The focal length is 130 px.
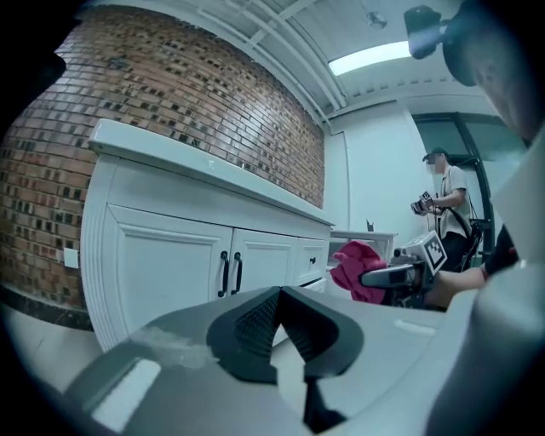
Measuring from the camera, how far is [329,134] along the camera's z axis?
1905 mm

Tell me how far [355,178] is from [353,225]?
0.652 meters

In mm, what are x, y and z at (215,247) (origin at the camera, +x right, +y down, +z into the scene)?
(-148, 68, 294)

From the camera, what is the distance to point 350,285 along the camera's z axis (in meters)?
0.192

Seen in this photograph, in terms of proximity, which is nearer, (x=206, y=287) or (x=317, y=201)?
(x=206, y=287)

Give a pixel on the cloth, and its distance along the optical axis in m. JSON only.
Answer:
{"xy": [356, 270], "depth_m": 0.186}

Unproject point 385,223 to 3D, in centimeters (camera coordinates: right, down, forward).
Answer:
(129.6, 4.8, 125.3)

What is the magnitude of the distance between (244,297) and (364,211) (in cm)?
177.1

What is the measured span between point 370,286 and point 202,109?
112.9 centimetres

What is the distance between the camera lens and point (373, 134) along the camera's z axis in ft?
4.710

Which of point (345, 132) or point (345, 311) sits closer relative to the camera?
point (345, 311)

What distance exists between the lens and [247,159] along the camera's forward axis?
886mm

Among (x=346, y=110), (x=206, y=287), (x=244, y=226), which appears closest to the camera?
(x=206, y=287)

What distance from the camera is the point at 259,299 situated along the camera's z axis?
3.25 inches

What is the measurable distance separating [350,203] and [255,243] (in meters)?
1.605

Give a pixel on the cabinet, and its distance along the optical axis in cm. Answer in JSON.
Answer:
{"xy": [170, 265], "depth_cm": 22.0}

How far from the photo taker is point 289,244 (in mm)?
488

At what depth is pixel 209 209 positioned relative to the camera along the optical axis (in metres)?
0.281

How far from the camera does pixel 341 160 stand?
1.718 metres
